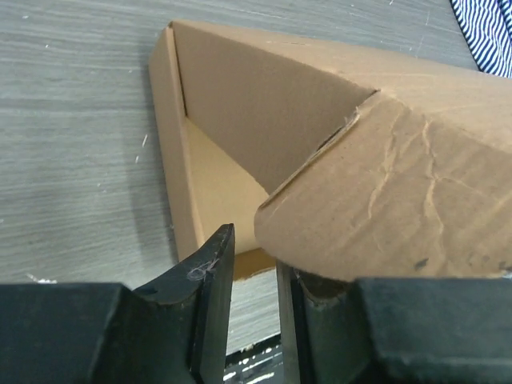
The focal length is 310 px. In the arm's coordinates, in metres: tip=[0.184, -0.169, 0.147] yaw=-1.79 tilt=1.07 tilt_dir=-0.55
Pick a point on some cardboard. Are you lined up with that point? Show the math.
Cardboard: pixel (378, 150)
Spot straight below the gripper: (186, 226)
Gap right in the picture ≈ -0.011 m (measured parallel to the ground, though from here the point appears right of the landing spot)
Gap up in the picture ≈ 0.021 m
Picture right, in the arm's axes = (cos(yaw), sin(yaw)) = (cos(-1.79), sin(-1.79)) = (-0.217, -0.976)
Picture up, in the arm's axes = (-sin(yaw), cos(yaw)) = (0.976, -0.217)
Move = gap right · picture right + gap up · picture up = -0.011 · (-0.217, -0.976) + 0.021 · (0.976, -0.217) = (0.023, 0.006) m
Target = tip + move = (0.184, -0.169) + (0.023, 0.006) = (0.207, -0.163) m
Distance to move = √(0.023² + 0.006²) = 0.024 m
Lined up (within 0.02 m)? 0.024 ≥ 0.02, so no
